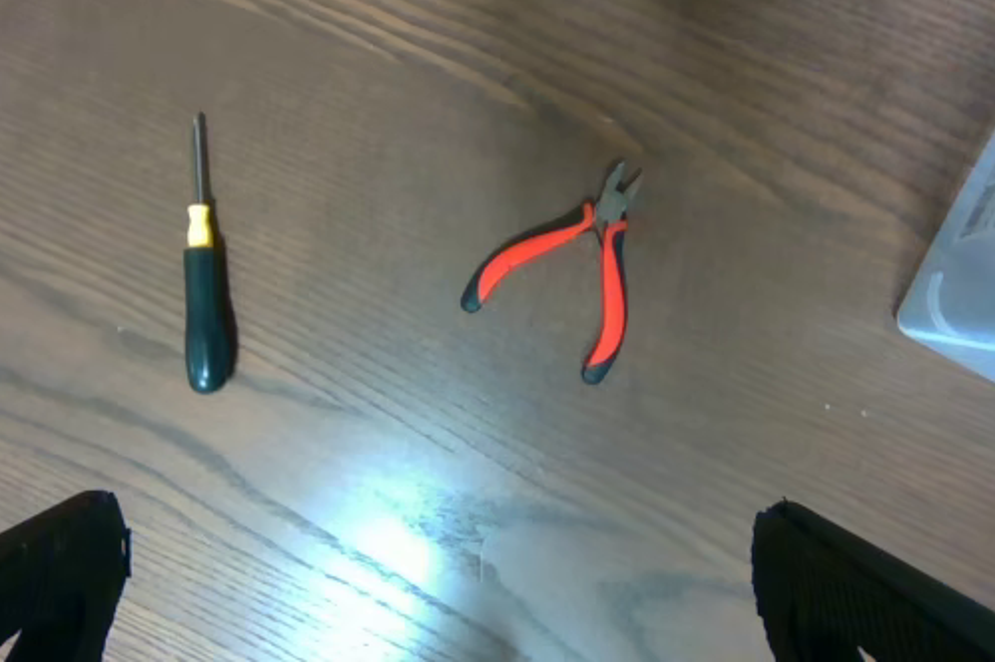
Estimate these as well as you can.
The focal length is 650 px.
Someone wants to drag the container located at <988, 306> to the pliers located at <599, 216>. Do they drag it right or left in the picture?
left
Holding the screwdriver located at <208, 345> in place, would the gripper need a rightward shift to come in line with it? Return a boolean.
False
Is the screwdriver located at <208, 345> down or up from the pliers located at <599, 216> as it appears in the image?
down
